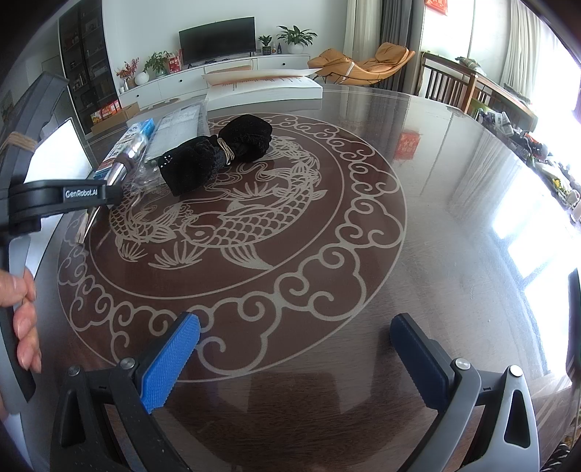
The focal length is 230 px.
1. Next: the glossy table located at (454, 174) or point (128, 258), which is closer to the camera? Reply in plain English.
Point (128, 258), it seems.
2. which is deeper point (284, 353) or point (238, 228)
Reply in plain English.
Point (238, 228) is farther.
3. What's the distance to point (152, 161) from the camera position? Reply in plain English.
Around 213 mm.
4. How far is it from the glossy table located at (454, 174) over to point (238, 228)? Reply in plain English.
~248 mm
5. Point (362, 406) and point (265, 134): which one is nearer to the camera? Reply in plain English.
Point (362, 406), by the look of it.
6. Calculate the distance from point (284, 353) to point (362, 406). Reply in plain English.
Roughly 49 mm in a straight line.
